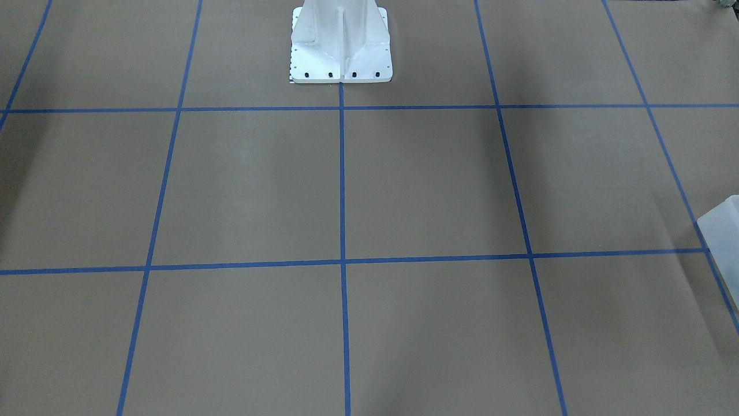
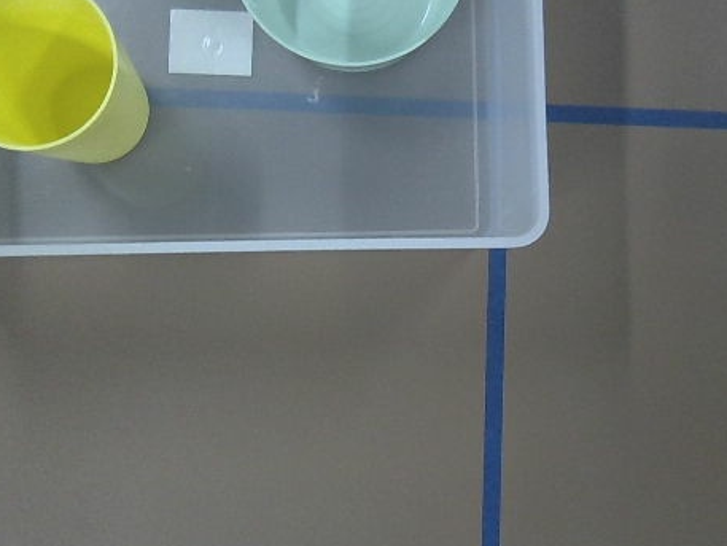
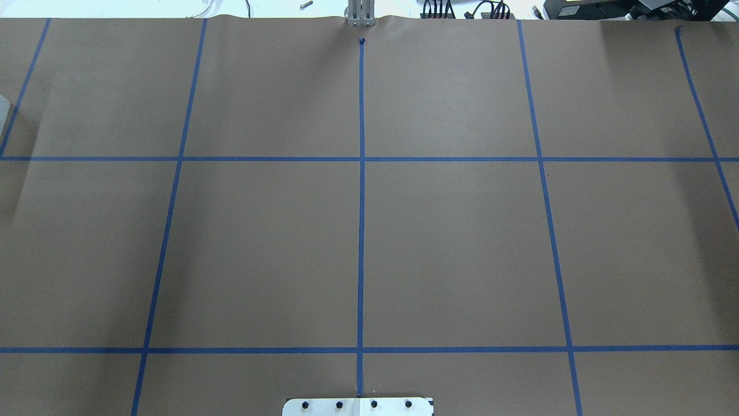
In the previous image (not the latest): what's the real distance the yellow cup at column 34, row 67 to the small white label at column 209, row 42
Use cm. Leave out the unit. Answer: 8.9
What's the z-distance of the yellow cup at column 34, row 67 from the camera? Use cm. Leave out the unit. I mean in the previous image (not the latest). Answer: 39.2
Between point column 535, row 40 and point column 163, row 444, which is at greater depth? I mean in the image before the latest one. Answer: point column 163, row 444
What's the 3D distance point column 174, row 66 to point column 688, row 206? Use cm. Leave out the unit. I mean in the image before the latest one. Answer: 29.5
